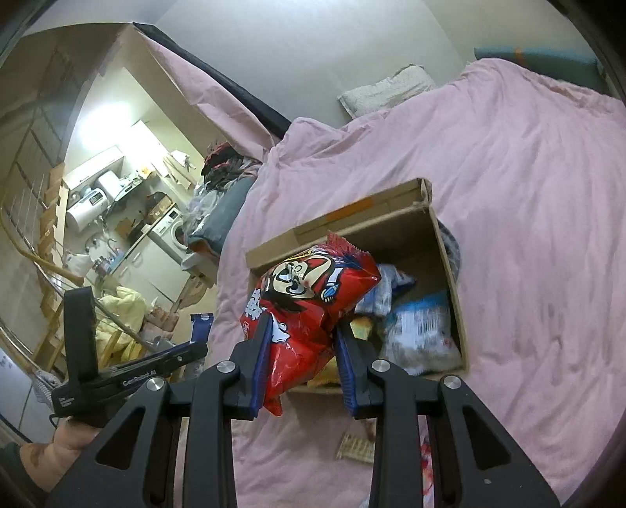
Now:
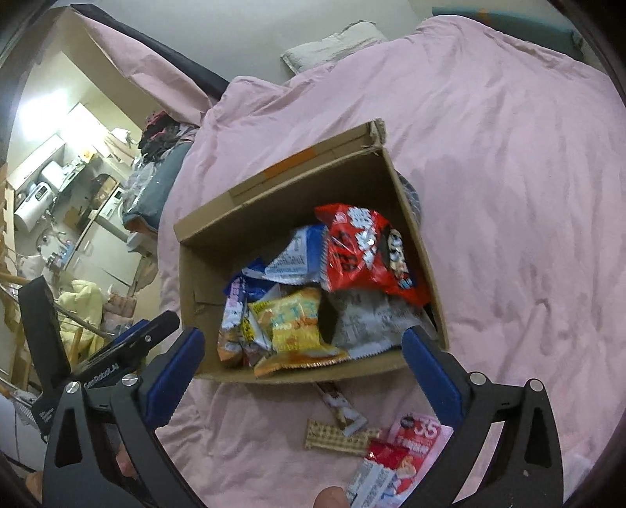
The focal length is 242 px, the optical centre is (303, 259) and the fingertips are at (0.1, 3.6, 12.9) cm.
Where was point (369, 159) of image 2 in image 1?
[418, 216]
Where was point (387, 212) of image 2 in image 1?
[430, 260]
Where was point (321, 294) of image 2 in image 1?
[372, 323]
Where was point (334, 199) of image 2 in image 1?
[386, 245]
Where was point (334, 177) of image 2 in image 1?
[388, 228]
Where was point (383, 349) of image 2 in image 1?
[417, 373]
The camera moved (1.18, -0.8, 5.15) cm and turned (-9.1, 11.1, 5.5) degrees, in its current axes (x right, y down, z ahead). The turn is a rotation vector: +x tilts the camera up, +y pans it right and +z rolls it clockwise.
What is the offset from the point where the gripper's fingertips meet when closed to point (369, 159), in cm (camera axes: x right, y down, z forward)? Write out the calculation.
Same point in image 1: (418, 216)
Lens distortion: too large to triangulate
Estimated depth ≈ 20.0 cm
Right of the camera ≈ 6.0 cm
Down from the camera ≈ -9.1 cm
From the fingertips = (right, down, depth) - fingertips = (6.0, -9.1, 20.0) - (0.1, 3.6, 12.9) = (5.9, -12.7, 7.1) cm
If I closed now, would that point be between the fingertips? no
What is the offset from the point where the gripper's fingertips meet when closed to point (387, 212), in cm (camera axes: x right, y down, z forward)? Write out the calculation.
Same point in image 1: (430, 260)
Lens distortion: too large to triangulate
Estimated depth ≈ 27.3 cm
Right of the camera ≈ 10.2 cm
Down from the camera ≈ -5.7 cm
From the fingertips = (right, down, depth) - fingertips = (10.2, -5.7, 27.3) - (0.1, 3.6, 12.9) = (10.1, -9.3, 14.4) cm
If I closed now, would that point be between the fingertips? no
